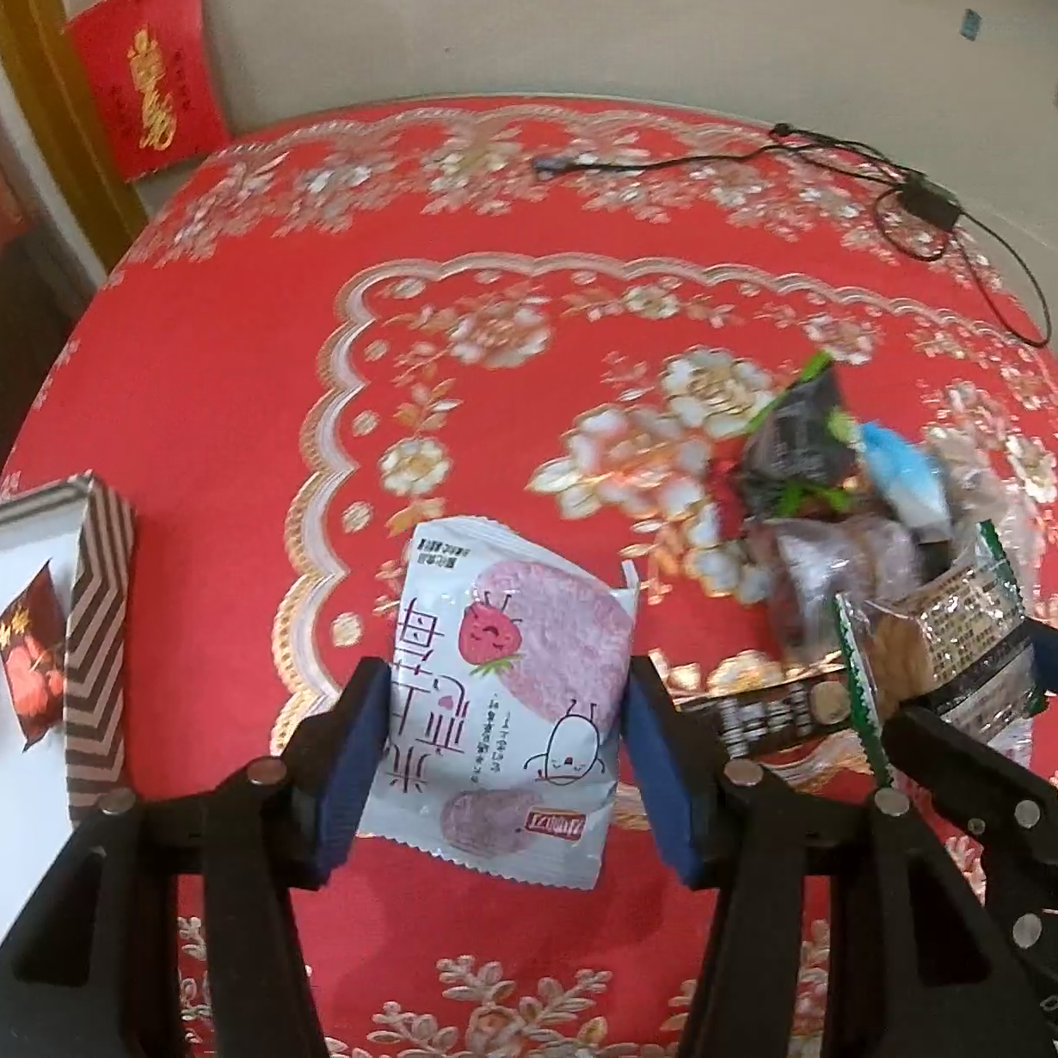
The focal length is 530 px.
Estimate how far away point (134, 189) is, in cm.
43.0
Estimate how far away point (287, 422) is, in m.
0.217
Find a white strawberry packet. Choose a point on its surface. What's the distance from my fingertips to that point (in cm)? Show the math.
Where the fingertips would meet: pixel (501, 670), depth ≈ 13.1 cm
White strawberry packet: pixel (511, 696), depth ≈ 10.5 cm
Ahead = object depth - fingertip depth = 10.5 - 13.1 = -2.6 cm
Right of the fingertips ≈ 0.2 cm
Down from the fingertips ≈ -0.1 cm
Straight-line distance = √(ahead² + right² + down²) = √((-2.6)² + 0.2² + (-0.1)²) = 2.6 cm
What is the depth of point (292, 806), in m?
0.070
